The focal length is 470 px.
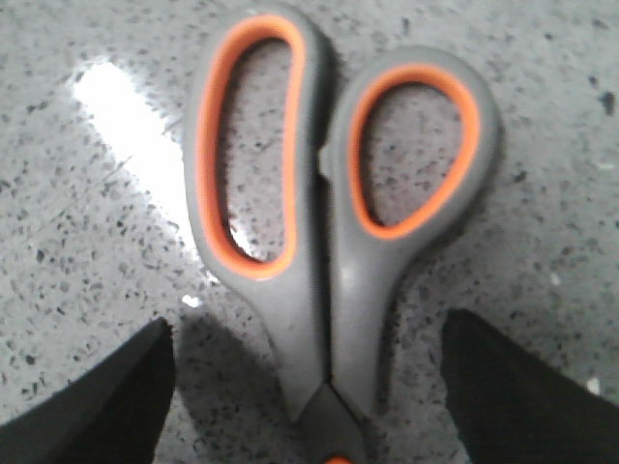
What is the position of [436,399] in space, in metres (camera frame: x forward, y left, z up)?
(0.128, -0.033, -0.048)

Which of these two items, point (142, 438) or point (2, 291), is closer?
point (142, 438)

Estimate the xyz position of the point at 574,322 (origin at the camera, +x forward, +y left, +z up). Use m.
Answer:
(0.126, -0.069, -0.026)

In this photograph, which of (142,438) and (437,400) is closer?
(142,438)

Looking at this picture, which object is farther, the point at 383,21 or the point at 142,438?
the point at 383,21

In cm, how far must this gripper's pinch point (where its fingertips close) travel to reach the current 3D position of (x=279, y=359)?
1.0

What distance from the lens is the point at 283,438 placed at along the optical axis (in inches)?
5.10

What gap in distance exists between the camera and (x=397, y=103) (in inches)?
4.98

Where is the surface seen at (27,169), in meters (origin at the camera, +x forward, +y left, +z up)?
(0.131, 0.079, 0.014)

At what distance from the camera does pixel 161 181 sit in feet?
0.426

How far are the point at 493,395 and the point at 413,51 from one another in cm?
7.9

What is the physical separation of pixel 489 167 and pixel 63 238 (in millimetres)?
114

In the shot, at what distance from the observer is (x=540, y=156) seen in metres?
0.126

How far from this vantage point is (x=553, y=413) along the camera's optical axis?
71 mm

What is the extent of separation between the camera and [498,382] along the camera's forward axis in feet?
0.288

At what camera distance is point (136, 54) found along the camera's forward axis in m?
0.130

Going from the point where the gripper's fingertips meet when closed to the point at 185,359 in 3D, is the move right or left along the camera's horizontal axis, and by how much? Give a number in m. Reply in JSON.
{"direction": "left", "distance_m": 0.036}

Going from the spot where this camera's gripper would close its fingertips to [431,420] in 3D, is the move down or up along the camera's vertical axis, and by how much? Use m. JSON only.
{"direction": "down", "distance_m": 0.022}

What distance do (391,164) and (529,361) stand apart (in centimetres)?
6.0

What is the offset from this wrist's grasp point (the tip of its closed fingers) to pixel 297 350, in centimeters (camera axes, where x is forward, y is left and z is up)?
(0.2, 0.5, 0.0)

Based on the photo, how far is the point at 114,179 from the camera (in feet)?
0.428

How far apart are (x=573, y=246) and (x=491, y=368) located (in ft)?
0.177

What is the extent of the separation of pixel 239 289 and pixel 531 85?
9.3cm

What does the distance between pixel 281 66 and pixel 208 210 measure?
43mm

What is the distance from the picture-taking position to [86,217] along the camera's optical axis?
131 mm
